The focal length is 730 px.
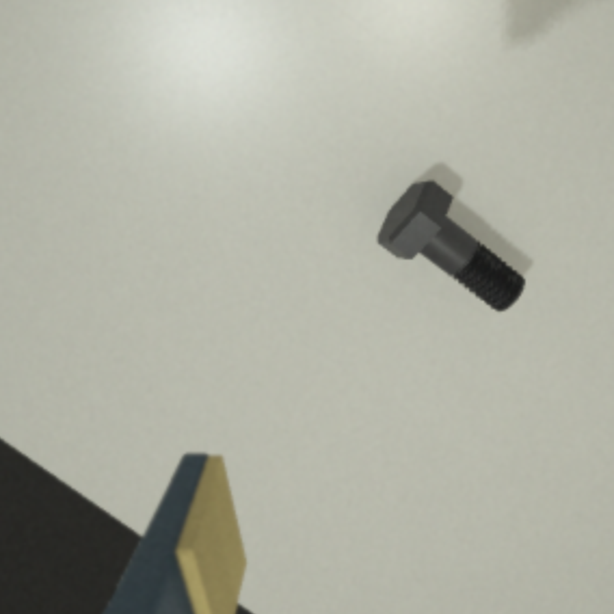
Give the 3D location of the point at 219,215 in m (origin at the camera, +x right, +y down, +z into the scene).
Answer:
(-0.036, -0.039, 0.327)

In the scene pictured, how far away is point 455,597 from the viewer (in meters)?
0.442

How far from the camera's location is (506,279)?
0.304 m

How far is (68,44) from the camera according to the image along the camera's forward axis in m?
0.299

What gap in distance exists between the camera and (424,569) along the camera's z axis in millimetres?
431

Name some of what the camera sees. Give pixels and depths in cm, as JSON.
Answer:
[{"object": "bolt", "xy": [448, 245], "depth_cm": 29.6}]

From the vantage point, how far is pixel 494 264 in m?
0.303

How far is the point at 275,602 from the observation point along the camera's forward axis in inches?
17.93

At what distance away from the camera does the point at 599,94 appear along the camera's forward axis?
28.2 centimetres

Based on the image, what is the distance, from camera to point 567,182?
30.2 cm
